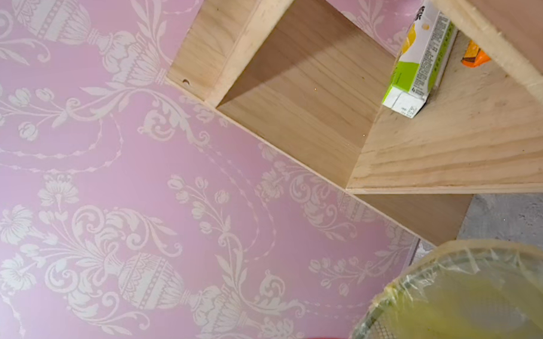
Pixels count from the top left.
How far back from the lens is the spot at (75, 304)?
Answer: 62.5 centimeters.
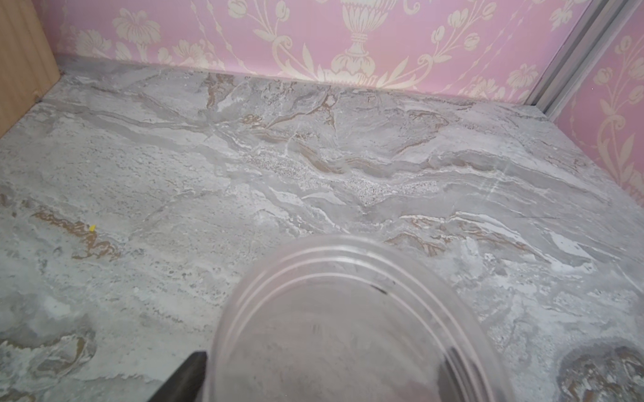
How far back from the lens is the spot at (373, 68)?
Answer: 44.9 centimeters.
